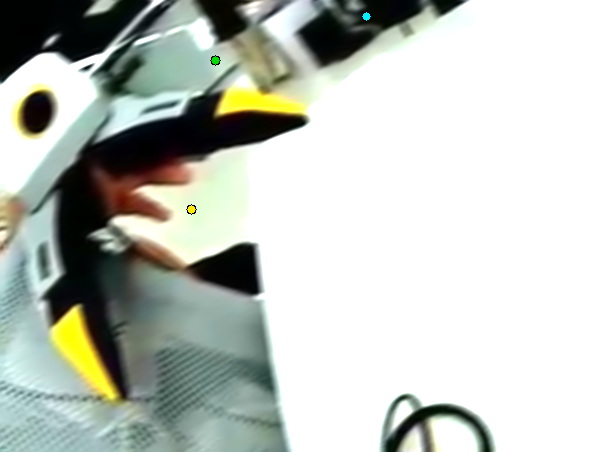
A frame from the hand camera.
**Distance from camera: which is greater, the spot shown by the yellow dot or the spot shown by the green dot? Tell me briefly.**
The spot shown by the green dot is the farther one.

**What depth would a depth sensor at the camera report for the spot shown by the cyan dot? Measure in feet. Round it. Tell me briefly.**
Approximately 11 feet.

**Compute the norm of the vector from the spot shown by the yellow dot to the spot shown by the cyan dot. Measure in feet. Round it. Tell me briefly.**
Close to 7 feet.

